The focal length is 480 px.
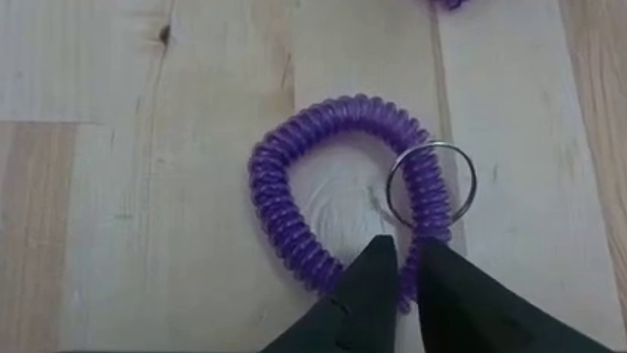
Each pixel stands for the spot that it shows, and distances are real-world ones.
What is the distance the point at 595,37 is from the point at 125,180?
147mm

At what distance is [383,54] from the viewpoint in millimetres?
136

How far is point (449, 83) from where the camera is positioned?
0.136m

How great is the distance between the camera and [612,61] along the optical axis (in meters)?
0.146

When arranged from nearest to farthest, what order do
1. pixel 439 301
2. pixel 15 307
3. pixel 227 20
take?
pixel 439 301
pixel 15 307
pixel 227 20

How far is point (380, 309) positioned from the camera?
0.070m

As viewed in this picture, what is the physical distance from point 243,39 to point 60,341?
0.084m

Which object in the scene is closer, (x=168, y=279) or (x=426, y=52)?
(x=168, y=279)

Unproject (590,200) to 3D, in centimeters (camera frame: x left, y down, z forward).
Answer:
(-8.0, 0.7, 13.2)

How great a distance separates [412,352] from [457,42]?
89 mm

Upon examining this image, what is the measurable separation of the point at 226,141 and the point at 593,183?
10.5 cm

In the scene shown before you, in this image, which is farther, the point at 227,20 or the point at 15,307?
the point at 227,20

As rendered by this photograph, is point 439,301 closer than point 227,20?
Yes

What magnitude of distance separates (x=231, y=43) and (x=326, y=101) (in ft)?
0.103

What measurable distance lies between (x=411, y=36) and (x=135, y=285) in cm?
9.9

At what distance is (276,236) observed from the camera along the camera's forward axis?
113 mm

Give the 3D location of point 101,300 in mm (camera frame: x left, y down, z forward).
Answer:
(46, 27, 110)

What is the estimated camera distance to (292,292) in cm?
11.5

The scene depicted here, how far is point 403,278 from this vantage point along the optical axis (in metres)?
0.113

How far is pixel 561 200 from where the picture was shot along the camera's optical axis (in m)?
0.130

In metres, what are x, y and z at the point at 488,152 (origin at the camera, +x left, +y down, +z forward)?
(-0.050, -0.007, 0.132)

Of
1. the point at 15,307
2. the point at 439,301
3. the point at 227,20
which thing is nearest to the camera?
the point at 439,301

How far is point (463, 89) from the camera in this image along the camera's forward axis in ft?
0.447
